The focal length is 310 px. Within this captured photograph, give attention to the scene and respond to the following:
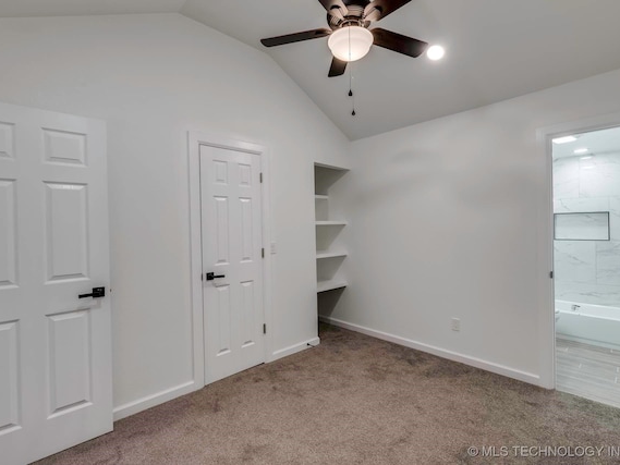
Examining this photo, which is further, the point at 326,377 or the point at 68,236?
the point at 326,377

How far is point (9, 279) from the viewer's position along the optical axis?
1824 mm

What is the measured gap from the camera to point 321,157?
3.76 metres

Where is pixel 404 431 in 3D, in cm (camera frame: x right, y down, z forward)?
(64, 134, 206)

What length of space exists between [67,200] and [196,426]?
174cm

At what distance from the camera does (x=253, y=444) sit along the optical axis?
1.98m

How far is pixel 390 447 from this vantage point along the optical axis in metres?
1.92

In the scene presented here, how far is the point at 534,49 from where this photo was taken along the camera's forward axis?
2254 mm

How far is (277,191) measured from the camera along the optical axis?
329 cm

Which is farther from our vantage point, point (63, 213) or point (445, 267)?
point (445, 267)

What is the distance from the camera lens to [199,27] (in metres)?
2.73

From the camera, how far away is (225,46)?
2.90 meters

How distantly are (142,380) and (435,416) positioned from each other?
2.20m

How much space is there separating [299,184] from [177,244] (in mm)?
1480

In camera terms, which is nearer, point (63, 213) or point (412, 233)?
point (63, 213)

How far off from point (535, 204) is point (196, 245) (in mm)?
2903

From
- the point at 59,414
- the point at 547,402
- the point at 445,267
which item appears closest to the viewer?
the point at 59,414

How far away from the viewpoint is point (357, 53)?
1.74 m

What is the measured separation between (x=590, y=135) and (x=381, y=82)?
2442 mm

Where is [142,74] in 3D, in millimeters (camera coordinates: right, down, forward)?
(-1289, -1218, 2415)

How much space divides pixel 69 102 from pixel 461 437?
339 centimetres

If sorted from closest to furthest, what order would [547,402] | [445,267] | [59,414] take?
[59,414]
[547,402]
[445,267]

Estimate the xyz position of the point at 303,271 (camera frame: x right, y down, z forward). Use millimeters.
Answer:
(-69, 447, 3534)
